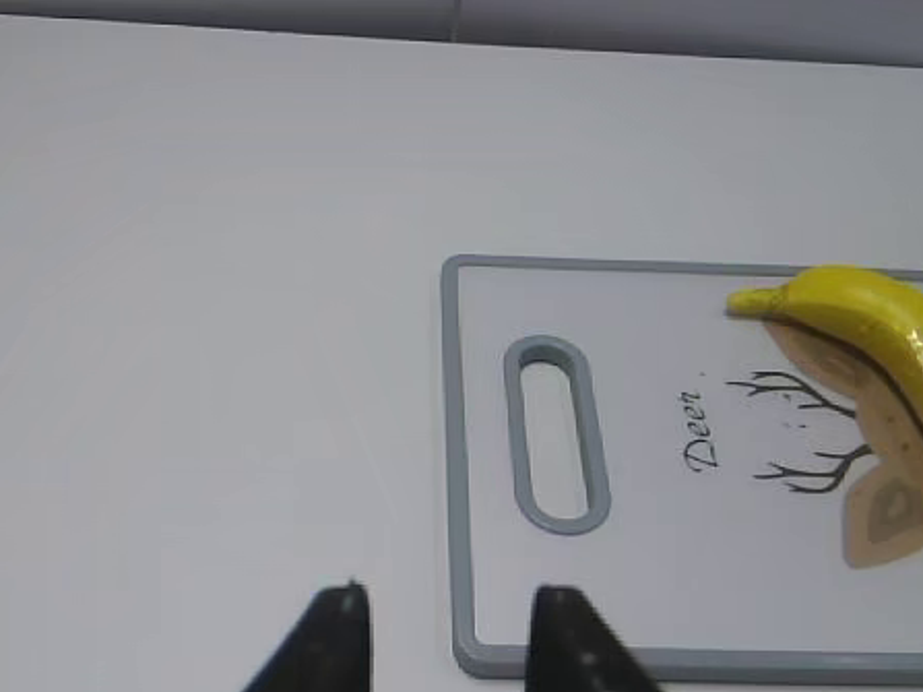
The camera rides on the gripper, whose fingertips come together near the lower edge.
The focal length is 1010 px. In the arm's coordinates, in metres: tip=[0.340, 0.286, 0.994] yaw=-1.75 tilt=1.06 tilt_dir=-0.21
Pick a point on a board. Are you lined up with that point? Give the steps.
Board: pixel (478, 552)
Going straight down, the gripper lands: below the picture
Error right in the picture ≈ 0.032 m
Error up in the picture ≈ 0.163 m
Picture right, in the arm's axes = (cos(yaw), sin(yaw)) = (cos(-1.75), sin(-1.75)) = (-0.178, -0.984)
Picture up, in the arm's axes = (-sin(yaw), cos(yaw)) = (0.984, -0.178)
Move = error right * picture right + error up * picture up = 0.032 * (-0.178, -0.984) + 0.163 * (0.984, -0.178) = (0.155, -0.061) m
Target = tip + move = (0.340, 0.286) + (0.155, -0.061) = (0.495, 0.225) m
Length of the move = sqrt(0.155^2 + (-0.061)^2) = 0.167 m
Lined up (within 0.02 m)? 0.167 >= 0.02, so no
